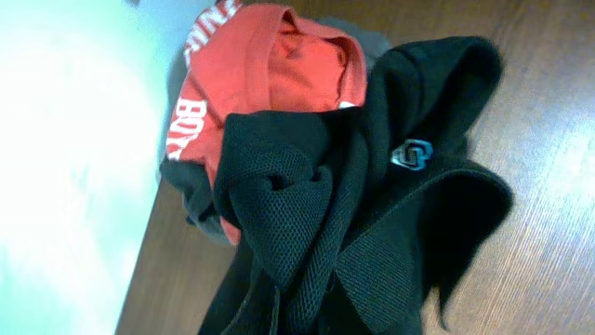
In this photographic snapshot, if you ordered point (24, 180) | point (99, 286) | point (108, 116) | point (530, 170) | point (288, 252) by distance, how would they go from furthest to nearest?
point (99, 286) → point (108, 116) → point (530, 170) → point (24, 180) → point (288, 252)

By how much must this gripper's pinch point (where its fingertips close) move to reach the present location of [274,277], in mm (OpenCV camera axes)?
(-5, -6, -16)

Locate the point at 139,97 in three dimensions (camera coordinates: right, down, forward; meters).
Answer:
(-0.211, -0.094, 0.409)

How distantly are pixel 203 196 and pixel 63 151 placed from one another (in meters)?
0.167

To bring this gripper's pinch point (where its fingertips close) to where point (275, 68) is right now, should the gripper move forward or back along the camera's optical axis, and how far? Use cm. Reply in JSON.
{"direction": "forward", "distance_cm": 21.4}

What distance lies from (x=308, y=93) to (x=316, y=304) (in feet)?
0.837

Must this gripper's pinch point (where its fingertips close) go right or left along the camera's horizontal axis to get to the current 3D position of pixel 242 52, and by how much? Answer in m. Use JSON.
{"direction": "left", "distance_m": 0.054}

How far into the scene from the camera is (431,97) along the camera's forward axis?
0.441 ft

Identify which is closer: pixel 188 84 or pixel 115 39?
pixel 188 84

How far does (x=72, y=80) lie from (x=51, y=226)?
175 mm

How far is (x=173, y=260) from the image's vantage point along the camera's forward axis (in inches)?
18.98

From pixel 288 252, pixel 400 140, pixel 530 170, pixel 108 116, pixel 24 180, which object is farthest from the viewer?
pixel 108 116

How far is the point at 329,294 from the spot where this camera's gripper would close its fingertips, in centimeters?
2.7

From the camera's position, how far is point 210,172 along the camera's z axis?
328 mm

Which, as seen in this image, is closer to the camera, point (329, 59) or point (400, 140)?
point (400, 140)

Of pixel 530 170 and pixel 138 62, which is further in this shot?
pixel 138 62

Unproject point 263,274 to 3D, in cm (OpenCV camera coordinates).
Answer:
(-0.8, 2.9, 8.1)

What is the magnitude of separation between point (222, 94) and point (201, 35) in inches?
2.65

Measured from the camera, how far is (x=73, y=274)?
0.406 m

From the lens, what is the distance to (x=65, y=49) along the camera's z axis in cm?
30.8

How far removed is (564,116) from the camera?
0.331m

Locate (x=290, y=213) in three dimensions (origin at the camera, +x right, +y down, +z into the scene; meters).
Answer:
(-0.001, 0.014, 0.088)

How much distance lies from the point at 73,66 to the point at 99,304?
358mm

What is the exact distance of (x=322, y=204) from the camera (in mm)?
96

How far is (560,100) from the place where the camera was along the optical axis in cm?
33.3

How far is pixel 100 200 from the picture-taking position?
40.6 centimetres
